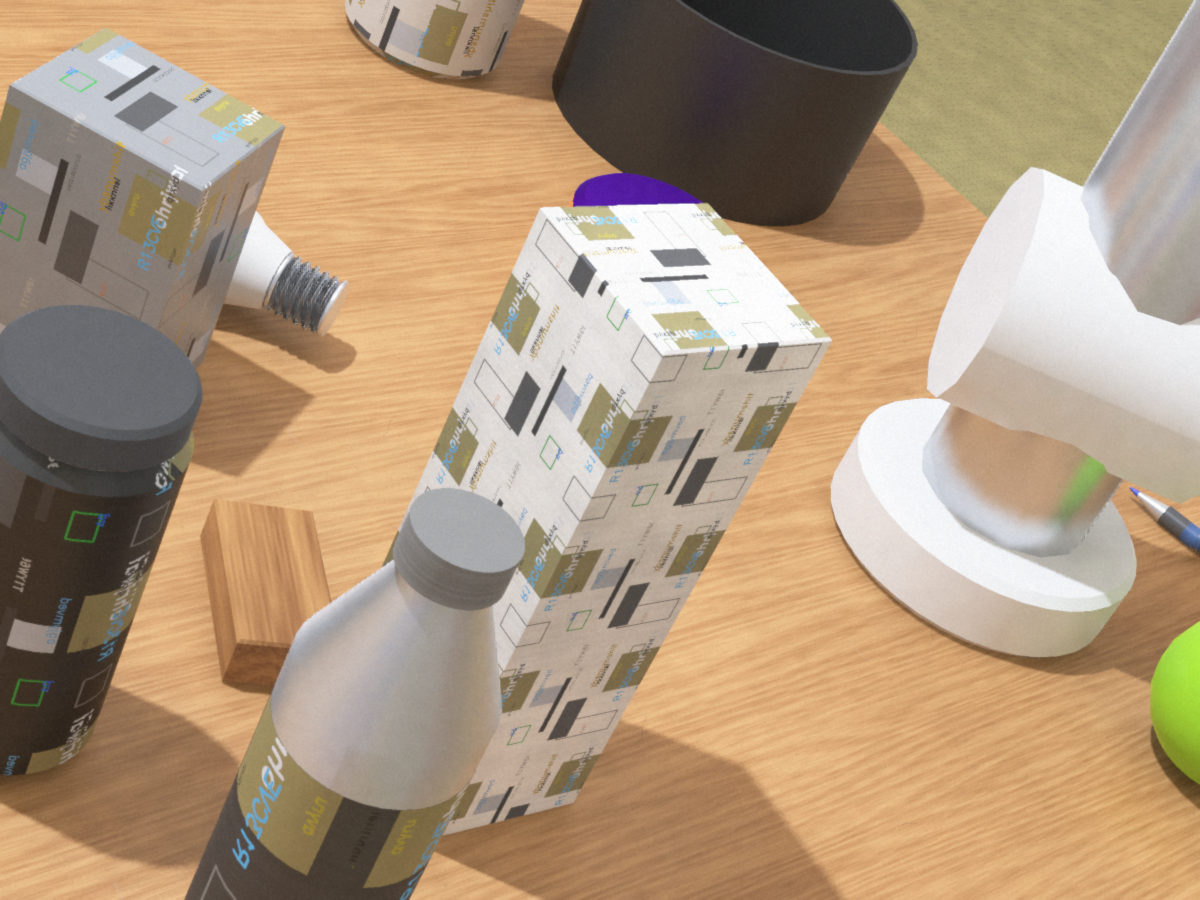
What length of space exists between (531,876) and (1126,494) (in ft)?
1.484

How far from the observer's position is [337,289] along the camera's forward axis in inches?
33.32

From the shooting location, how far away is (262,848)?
1.847 feet

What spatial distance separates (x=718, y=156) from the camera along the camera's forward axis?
1.068 meters

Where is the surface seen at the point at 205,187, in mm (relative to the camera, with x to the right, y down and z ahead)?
(-133, -88, 721)

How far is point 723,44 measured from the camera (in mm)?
1034

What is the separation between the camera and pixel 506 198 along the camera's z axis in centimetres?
102.3

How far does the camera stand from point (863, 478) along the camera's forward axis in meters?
0.897

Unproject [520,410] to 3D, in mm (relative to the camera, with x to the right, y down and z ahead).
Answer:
(-23, -11, 623)

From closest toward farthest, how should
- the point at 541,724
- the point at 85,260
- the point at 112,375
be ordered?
the point at 112,375
the point at 541,724
the point at 85,260

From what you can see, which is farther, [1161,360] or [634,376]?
[1161,360]

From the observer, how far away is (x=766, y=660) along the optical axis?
827 millimetres

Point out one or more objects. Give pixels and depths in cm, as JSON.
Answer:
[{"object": "box", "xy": [611, 463], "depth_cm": 59.5}]

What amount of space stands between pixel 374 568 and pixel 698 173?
369 millimetres

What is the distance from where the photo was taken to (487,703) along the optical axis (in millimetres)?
547

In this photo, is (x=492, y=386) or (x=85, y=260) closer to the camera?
(x=492, y=386)

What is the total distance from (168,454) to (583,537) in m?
0.119

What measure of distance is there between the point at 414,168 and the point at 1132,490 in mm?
375
